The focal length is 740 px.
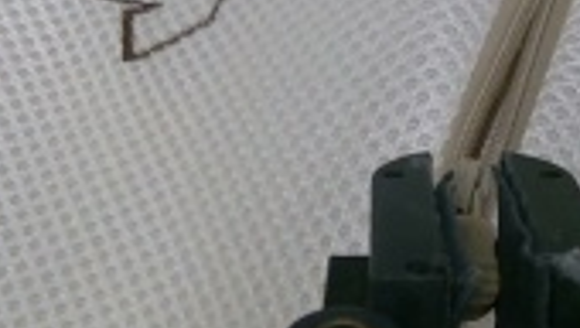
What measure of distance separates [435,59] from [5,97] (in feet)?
0.320

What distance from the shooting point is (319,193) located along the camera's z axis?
15.7 centimetres

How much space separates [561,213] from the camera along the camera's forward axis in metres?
0.085

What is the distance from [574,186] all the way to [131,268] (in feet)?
0.323

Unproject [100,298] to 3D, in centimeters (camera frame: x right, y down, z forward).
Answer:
(-3.7, 2.7, 15.7)

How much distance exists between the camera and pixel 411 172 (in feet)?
0.350

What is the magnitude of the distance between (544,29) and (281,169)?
2.60 inches

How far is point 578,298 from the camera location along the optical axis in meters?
0.072

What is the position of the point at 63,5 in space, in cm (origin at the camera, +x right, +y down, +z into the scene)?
(-5.4, -3.9, 19.0)

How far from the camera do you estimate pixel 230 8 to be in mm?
188

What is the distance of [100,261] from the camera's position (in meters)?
0.161

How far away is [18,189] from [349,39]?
80mm

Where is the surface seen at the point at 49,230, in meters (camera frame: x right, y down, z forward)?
(-0.049, 0.014, 0.164)

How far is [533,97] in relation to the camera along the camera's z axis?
147 mm

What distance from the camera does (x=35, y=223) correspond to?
0.542 feet

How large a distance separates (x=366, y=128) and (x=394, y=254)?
81mm

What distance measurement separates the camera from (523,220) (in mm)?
86
